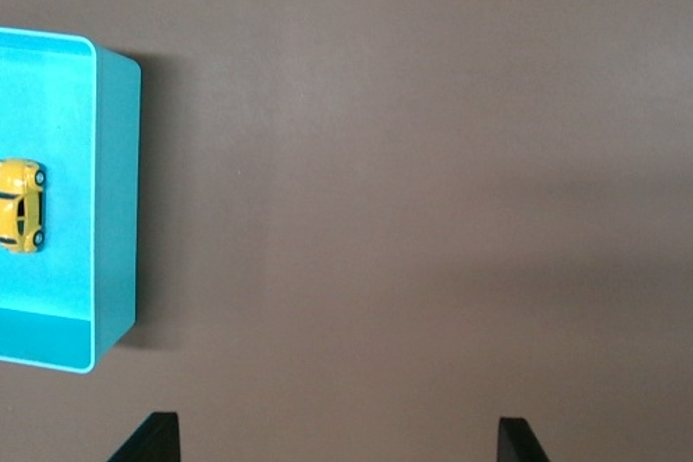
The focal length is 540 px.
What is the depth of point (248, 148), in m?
0.579
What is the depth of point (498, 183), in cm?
56.8
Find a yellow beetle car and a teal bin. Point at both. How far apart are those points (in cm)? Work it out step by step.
Yellow beetle car: at (14, 205), depth ≈ 57.3 cm
Teal bin: at (49, 98), depth ≈ 58.2 cm
Offset in the image plane ≈ 12.1 cm
Depth offset = 58.2 - 57.3 = 0.9 cm
Straight-line distance = sqrt(offset in the image plane^2 + depth offset^2) = sqrt(12.1^2 + 0.9^2) = 12.1 cm
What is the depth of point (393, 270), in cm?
59.6
